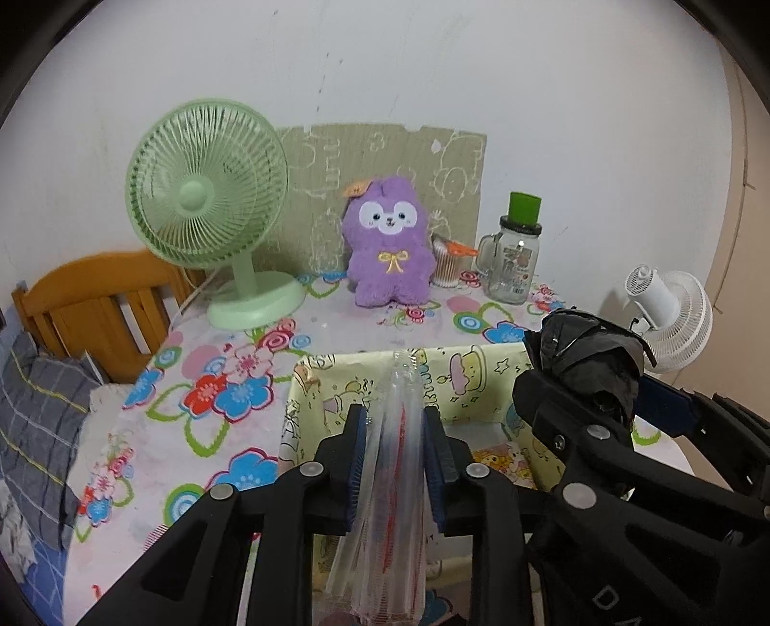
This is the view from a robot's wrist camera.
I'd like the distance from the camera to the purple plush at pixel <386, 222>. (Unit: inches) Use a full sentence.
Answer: The estimated depth of the purple plush at pixel <386, 222> from the camera is 16.7 inches.
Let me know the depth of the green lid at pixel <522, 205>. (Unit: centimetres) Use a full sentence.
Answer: The z-distance from the camera to the green lid at pixel <522, 205> is 39.0 centimetres.
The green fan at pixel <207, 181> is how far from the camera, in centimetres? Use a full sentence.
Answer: The green fan at pixel <207, 181> sits 24.1 centimetres from the camera.
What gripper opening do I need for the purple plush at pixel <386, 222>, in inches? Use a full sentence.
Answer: The breadth of the purple plush at pixel <386, 222> is about 4.7 inches.
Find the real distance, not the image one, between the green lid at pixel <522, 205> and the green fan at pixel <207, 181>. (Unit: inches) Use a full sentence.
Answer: The segment joining the green lid at pixel <522, 205> and the green fan at pixel <207, 181> has a length of 16.9 inches.
